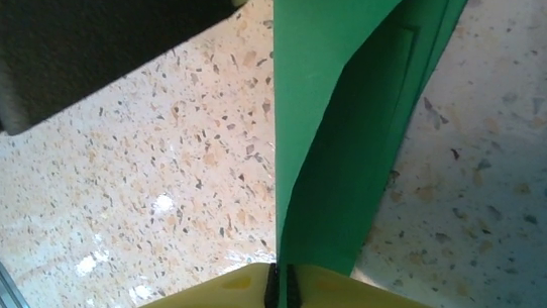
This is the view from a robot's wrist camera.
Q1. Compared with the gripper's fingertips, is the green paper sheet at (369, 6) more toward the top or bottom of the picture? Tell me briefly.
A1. The green paper sheet at (369, 6) is closer to the top edge than the gripper's fingertips.

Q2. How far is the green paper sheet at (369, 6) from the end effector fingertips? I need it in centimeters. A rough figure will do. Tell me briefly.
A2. The separation between the fingertips and the green paper sheet at (369, 6) measures 6 centimeters.

